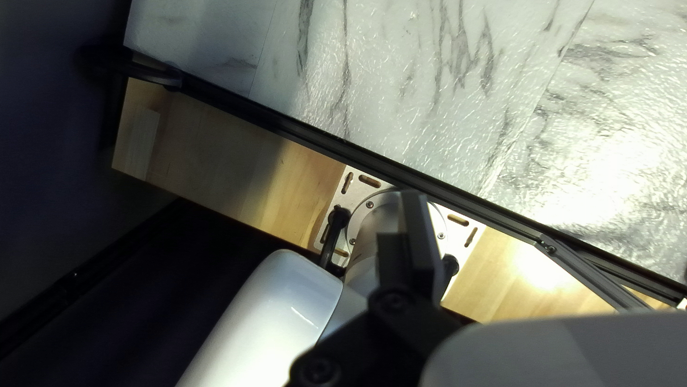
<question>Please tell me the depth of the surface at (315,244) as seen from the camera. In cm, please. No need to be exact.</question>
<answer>64 centimeters</answer>
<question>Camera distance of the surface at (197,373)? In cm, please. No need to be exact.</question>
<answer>31 centimeters</answer>
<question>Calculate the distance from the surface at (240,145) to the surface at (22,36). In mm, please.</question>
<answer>240 millimeters</answer>
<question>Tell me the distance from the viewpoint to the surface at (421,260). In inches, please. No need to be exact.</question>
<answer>4 inches</answer>
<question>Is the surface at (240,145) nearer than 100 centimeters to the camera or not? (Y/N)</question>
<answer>Y</answer>
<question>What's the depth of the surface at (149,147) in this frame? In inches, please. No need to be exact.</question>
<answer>25 inches</answer>
